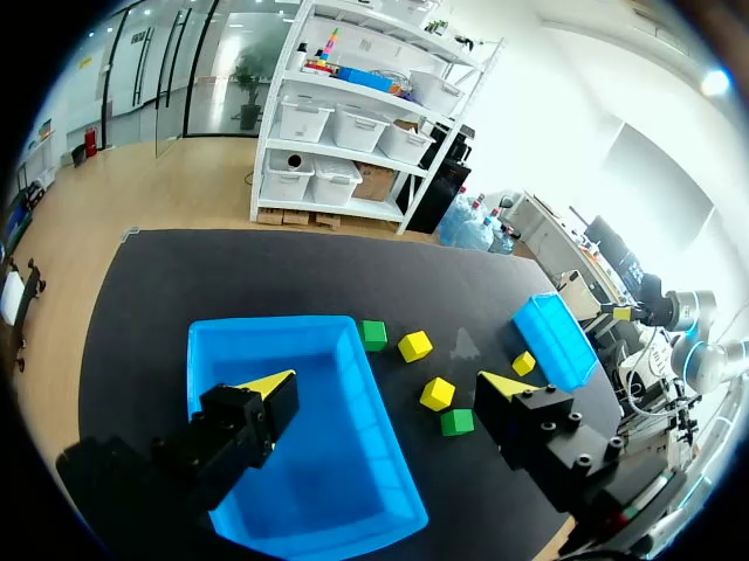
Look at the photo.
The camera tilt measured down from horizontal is 42 deg.
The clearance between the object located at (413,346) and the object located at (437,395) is 36mm.
